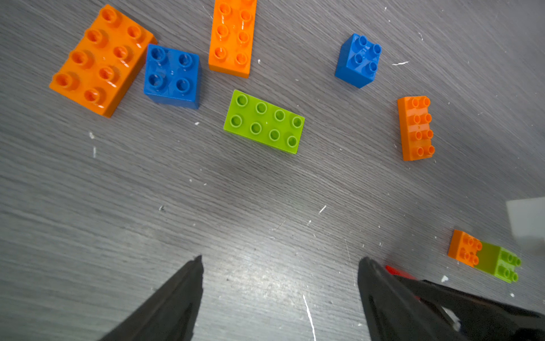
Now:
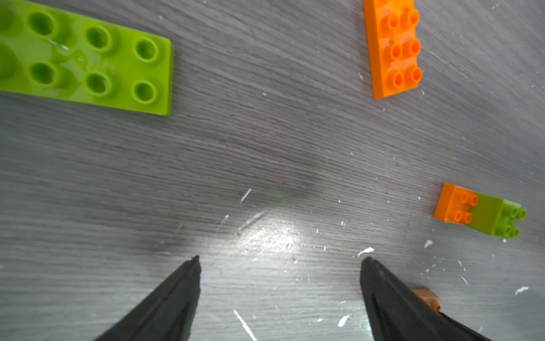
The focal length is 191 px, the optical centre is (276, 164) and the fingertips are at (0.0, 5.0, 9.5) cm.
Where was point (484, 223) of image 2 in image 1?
[488, 266]
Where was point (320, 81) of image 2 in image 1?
[371, 146]
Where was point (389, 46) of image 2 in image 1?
[414, 131]
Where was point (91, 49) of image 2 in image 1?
[276, 120]
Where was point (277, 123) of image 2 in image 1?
[345, 167]
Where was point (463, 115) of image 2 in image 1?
[464, 180]
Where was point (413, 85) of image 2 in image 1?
[429, 155]
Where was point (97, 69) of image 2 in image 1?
[276, 128]
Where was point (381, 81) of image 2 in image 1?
[409, 151]
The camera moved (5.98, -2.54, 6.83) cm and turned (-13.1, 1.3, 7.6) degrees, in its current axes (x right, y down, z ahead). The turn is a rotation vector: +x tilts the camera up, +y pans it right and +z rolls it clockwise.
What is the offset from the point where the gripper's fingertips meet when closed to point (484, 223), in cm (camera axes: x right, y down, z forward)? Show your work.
Match in image 1: (488, 266)
Lens distortion: small, but non-square pixels can throw off triangulation
Estimated depth ≈ 16.6 cm
Right of the camera ≈ 18.1 cm
Down from the camera ≈ 4.9 cm
Offset = (right, down, depth) - fingertips = (18.1, 4.9, 16.6) - (0.0, 5.0, 9.5) = (18.1, -0.1, 7.1) cm
Is that point where the fingertips would close? no
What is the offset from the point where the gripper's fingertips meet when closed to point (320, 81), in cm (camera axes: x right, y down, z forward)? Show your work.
Match in image 1: (371, 146)
Lens distortion: small
With the camera's turn undone = (371, 146) rotated by (13.1, -1.3, -7.6) degrees = (365, 88)
Disparity in x = 365 - 320 = 45 px
Pixels from centre = 365 - 276 = 89 px
Depth = (focal length * move right - pixels from centre * move ahead) / disparity = (191 * 5.98 - 89 * 6.83) / 45 = (1142.18 - 607.87) / 45 = 534.31 / 45 = 11.9 cm
Right of the camera ≈ 2.7 cm
Down from the camera ≈ -4.8 cm
Offset = (right, down, depth) - fingertips = (2.7, -4.8, 11.9) - (0.0, 5.0, 9.5) = (2.7, -9.8, 2.4) cm
Is that point where the fingertips would close? no
